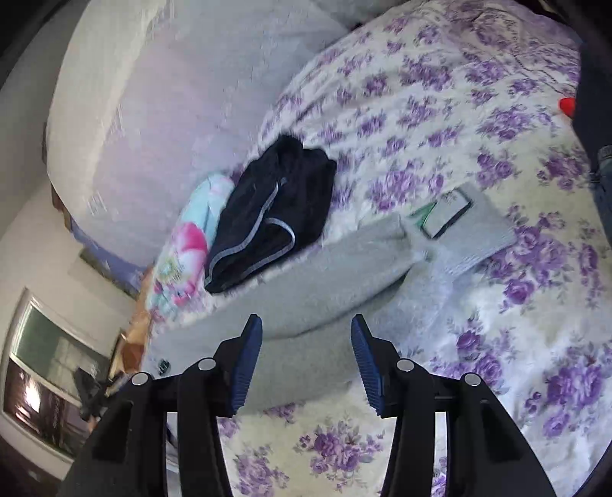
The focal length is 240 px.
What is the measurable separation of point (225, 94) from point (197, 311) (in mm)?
569

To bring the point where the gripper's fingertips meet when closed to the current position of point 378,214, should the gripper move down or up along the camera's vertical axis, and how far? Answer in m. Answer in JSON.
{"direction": "up", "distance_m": 0.084}

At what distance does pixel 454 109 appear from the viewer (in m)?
0.219

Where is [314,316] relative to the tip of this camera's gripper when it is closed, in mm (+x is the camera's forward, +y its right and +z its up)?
(75, 5, -12)

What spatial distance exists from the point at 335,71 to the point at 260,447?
1.983 ft

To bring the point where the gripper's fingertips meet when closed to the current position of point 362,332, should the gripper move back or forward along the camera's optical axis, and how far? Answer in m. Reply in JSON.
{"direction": "back", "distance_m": 0.029}

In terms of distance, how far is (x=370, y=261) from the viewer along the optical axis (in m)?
0.189

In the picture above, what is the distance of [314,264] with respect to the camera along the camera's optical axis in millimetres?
242

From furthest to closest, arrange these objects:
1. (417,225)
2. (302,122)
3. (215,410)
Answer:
(302,122) → (417,225) → (215,410)

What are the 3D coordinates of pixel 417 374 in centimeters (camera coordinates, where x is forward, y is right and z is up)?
(6.9, 3.8, -3.9)

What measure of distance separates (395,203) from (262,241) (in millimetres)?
168

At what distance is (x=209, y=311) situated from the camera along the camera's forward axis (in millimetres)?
437

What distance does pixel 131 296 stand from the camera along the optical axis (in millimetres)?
1569

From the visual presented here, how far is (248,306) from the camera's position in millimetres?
299

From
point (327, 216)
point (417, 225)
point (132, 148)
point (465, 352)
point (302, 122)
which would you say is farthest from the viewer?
point (132, 148)

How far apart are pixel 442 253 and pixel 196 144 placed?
2.520 ft

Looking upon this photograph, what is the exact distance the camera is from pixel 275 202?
0.277m

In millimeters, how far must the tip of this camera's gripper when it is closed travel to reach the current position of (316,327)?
81

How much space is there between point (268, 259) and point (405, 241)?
0.189 meters

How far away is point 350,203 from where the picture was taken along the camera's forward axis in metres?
0.281

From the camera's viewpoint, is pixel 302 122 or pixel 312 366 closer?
pixel 312 366

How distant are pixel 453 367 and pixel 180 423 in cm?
13.9

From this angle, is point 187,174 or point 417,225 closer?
point 417,225

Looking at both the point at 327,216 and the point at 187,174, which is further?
the point at 187,174

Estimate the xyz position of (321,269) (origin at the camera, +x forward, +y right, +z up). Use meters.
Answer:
(0.228, 0.014, -0.008)

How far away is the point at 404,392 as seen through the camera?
0.064 meters

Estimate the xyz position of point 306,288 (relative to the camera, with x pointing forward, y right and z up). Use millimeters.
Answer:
(229, -1, -27)
